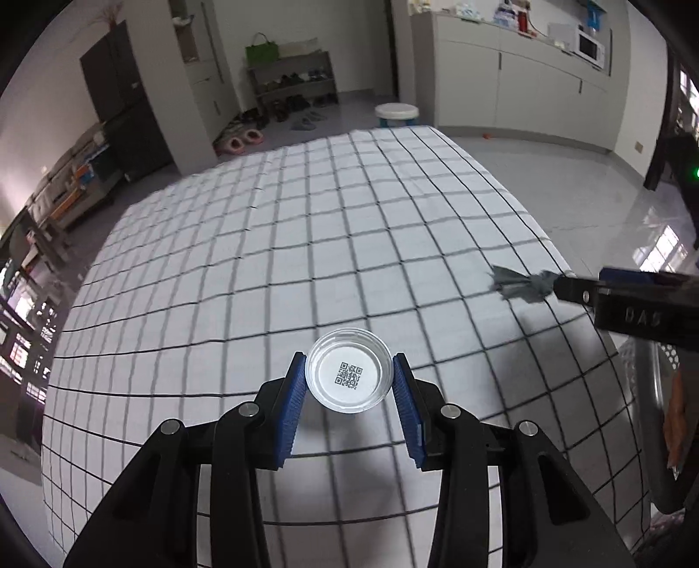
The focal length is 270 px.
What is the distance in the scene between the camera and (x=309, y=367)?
4.79 inches

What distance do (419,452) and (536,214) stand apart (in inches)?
47.12

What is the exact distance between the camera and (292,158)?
1.283 ft

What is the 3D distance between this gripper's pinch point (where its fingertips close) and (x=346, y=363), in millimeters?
3

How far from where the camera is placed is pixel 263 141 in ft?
5.610

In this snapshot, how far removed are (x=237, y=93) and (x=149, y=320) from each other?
295.3 centimetres

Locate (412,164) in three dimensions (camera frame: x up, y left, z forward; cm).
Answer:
(17.9, -8.7, 33.7)

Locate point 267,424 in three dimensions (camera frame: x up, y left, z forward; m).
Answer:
(-0.040, 0.025, 0.072)

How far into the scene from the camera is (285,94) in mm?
2109

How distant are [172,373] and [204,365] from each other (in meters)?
0.035

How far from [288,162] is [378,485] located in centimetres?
42.4

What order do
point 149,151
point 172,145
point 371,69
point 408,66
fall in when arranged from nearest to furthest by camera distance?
point 408,66
point 172,145
point 149,151
point 371,69

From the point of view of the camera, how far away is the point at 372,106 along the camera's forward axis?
1974 millimetres

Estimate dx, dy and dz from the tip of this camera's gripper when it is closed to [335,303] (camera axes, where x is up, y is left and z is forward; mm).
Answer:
(26, 11, 81)

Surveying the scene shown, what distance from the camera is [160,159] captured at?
6.269ft

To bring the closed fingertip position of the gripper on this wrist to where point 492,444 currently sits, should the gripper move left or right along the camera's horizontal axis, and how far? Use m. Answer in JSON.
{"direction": "right", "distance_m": 0.043}

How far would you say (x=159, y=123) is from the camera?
1254 millimetres

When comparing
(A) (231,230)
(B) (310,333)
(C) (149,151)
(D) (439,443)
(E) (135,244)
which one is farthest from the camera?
(C) (149,151)

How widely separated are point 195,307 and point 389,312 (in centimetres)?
17.9

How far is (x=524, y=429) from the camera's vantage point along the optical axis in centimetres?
6.0

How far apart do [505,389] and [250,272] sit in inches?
9.26

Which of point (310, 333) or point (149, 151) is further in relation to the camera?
point (149, 151)

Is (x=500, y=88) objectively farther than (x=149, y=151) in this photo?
No

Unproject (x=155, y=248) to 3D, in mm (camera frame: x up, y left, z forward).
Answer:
(62, 273, 302)

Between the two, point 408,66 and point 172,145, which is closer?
point 408,66

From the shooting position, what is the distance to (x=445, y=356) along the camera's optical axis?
173 mm

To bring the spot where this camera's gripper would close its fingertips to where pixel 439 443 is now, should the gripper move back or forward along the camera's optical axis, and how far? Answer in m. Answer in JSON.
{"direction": "back", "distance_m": 0.065}
